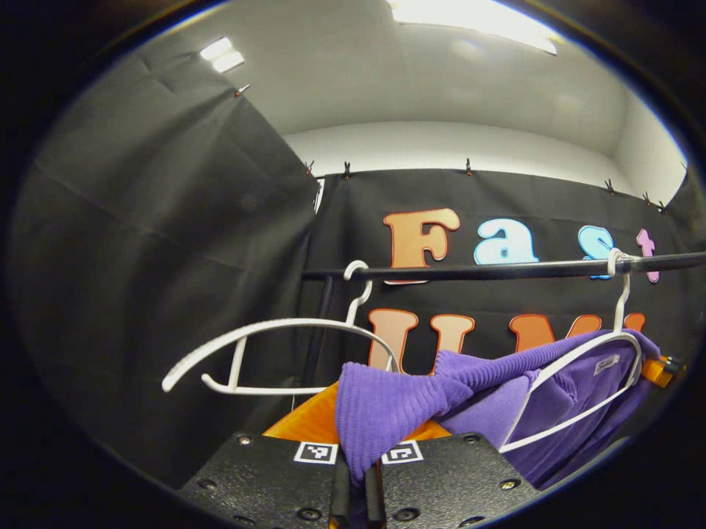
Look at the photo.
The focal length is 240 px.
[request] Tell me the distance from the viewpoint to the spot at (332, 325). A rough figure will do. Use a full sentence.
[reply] Looking through the camera, the spot at (332, 325) is about 25 cm away.
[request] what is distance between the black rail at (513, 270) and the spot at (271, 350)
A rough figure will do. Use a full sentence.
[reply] The direct distance between the black rail at (513, 270) and the spot at (271, 350) works out to 73 cm.
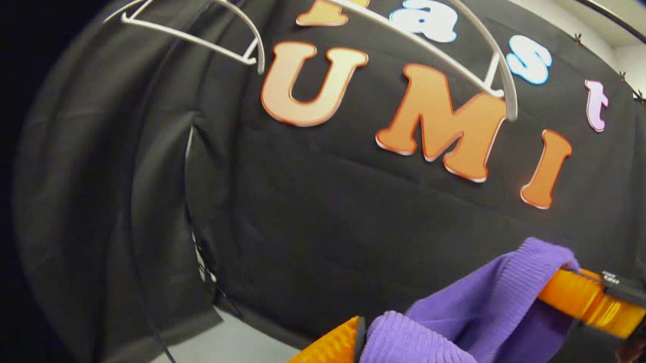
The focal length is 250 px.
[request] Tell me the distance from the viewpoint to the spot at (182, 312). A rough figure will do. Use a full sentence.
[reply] Looking through the camera, the spot at (182, 312) is about 79 cm away.
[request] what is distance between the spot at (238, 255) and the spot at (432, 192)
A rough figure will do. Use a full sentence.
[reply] The direct distance between the spot at (238, 255) and the spot at (432, 192) works out to 79 cm.
